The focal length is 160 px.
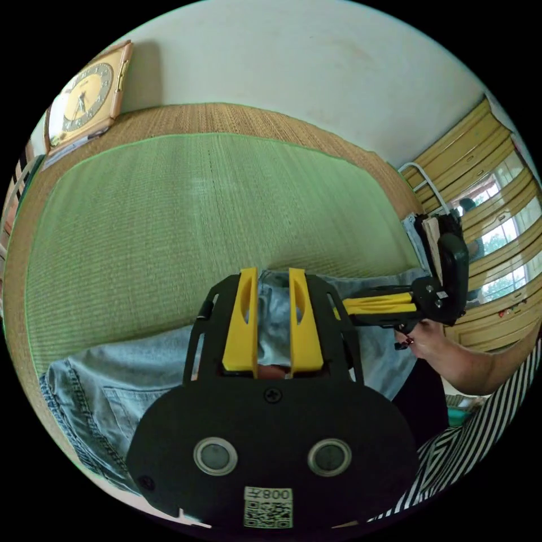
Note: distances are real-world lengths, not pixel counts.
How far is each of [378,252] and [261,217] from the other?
1.263ft

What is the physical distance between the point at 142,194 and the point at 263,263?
0.284m

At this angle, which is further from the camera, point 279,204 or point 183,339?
point 279,204

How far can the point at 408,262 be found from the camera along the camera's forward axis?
525 mm

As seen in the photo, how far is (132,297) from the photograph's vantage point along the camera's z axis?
0.182m

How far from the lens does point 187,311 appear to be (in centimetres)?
21.0

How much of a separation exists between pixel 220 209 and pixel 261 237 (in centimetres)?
9.5

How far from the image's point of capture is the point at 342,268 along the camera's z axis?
0.351m

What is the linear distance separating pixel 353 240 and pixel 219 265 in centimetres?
34.9

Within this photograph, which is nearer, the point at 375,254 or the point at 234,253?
the point at 234,253

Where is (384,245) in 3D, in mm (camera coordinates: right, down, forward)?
(385, -110, 469)

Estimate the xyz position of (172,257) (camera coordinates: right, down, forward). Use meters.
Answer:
(-0.161, -0.031, 0.222)

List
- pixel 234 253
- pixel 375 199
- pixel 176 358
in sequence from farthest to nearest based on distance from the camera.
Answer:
pixel 375 199
pixel 234 253
pixel 176 358

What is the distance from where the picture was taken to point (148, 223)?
217mm

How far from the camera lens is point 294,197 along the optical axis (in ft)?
1.173

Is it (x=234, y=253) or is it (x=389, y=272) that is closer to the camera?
(x=234, y=253)

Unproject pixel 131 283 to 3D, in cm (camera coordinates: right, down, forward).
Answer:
(-22.0, 1.0, 18.6)

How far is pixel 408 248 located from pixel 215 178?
79.6 cm

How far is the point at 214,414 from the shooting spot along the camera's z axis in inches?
1.60

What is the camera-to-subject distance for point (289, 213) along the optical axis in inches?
13.19

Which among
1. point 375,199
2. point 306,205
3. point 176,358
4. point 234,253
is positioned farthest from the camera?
point 375,199

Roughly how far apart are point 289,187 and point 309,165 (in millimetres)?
176

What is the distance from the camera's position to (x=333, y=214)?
39.7 centimetres
